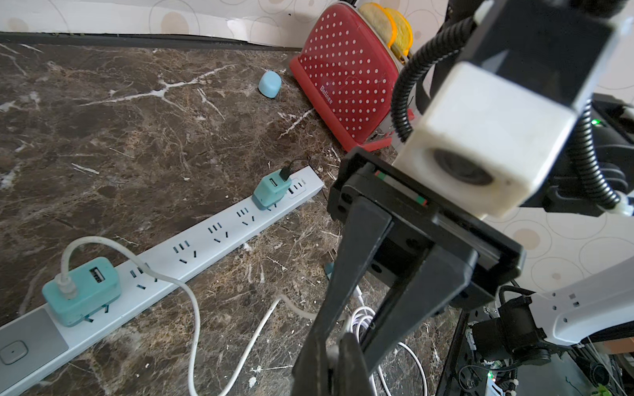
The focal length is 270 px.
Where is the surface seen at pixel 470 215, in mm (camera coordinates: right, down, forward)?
(77, 8, 129)

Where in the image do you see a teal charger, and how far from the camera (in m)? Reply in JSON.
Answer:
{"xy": [81, 292], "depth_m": 0.205}

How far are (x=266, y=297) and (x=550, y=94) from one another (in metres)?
0.347

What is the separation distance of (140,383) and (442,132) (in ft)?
1.055

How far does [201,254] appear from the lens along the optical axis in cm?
30.6

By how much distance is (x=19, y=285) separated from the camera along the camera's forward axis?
24.7 centimetres

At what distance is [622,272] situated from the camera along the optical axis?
0.309 metres

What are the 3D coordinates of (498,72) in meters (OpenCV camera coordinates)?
(0.044, -0.028, 0.061)

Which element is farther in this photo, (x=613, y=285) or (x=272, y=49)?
(x=272, y=49)

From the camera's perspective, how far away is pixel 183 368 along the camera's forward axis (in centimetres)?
27.4

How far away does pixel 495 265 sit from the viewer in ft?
0.414

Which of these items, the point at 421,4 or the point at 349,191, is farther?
the point at 421,4

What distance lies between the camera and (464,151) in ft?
0.202

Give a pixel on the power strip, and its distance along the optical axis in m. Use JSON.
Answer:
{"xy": [199, 252], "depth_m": 0.306}

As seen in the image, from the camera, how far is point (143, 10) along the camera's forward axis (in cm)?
48.4

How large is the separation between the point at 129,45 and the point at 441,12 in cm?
65.4

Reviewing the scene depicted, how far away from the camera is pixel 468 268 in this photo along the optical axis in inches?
4.46

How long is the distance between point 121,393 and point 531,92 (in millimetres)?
343

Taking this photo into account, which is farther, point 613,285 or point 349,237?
point 613,285
